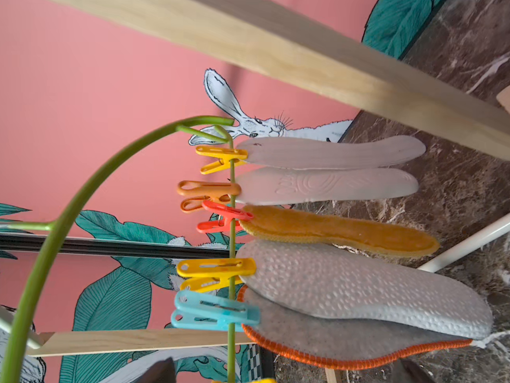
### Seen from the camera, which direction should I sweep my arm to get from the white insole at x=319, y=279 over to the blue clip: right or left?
Left

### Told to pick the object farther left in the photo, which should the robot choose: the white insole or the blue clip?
The blue clip

